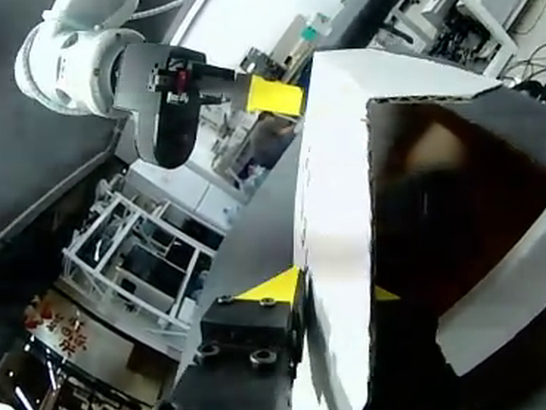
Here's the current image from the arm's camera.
Find out if the surface at x=419, y=170 is farther than 0.1 metres from the camera
True or false? true
How much more distant than the surface at x=104, y=189 is the surface at x=132, y=154? approx. 1.32 metres
Tell me how far into the scene the surface at x=182, y=235 sits, measured from the camera. approx. 3.78 metres
